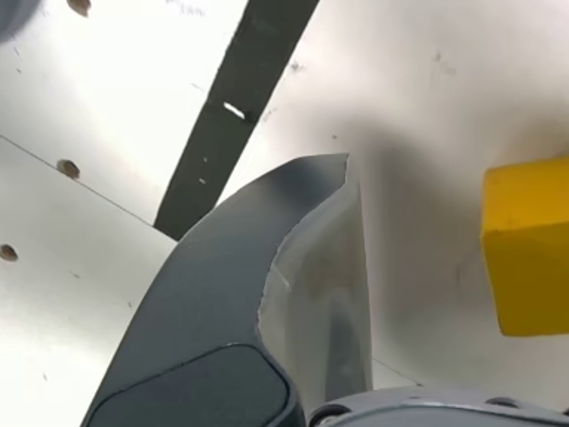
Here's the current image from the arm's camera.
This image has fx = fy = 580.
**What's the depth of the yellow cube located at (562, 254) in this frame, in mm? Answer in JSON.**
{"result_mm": 152}

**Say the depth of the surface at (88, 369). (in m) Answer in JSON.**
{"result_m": 0.315}

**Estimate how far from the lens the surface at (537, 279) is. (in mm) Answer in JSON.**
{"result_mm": 158}

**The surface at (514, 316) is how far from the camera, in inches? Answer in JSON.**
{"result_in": 6.6}

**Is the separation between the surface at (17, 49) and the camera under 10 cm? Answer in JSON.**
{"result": false}

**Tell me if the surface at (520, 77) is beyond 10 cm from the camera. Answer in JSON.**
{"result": true}

